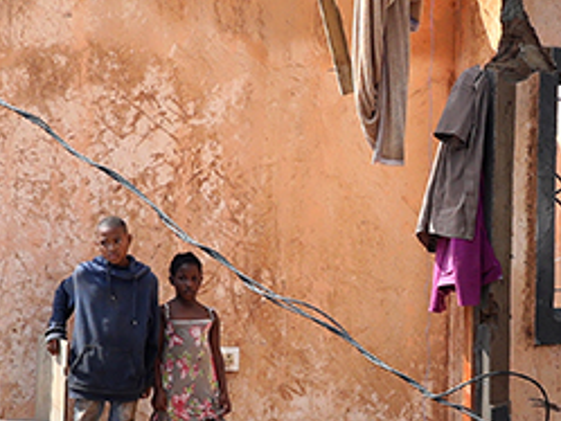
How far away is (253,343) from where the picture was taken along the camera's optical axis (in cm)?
1068

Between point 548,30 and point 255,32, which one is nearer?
point 548,30

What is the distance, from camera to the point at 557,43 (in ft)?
25.1

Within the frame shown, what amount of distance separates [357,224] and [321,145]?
61 cm

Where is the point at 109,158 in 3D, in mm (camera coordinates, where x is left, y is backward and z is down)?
(1122, -10268, -340)

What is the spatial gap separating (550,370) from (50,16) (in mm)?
4161

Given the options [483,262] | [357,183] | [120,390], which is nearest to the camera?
[483,262]

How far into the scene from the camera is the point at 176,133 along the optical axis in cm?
1047

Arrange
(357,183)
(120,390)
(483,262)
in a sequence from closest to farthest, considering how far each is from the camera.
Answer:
(483,262), (120,390), (357,183)

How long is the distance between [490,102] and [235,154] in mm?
3266

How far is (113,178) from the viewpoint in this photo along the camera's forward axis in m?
9.78

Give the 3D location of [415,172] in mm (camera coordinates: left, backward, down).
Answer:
(-959, -11217, -272)

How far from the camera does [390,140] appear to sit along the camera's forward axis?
7.35m

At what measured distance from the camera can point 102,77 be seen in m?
10.2

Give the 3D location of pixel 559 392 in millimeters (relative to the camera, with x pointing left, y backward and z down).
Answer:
(-1373, -7779, 898)

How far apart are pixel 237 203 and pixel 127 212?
0.78 metres

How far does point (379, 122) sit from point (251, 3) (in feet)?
11.6

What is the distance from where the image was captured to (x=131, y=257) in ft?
31.3

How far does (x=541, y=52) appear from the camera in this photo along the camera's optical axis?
7.62 metres

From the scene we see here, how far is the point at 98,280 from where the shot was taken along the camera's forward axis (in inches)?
369

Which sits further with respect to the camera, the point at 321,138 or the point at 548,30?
the point at 321,138

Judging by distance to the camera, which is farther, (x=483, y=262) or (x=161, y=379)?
(x=161, y=379)

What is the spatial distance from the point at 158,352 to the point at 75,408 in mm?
619
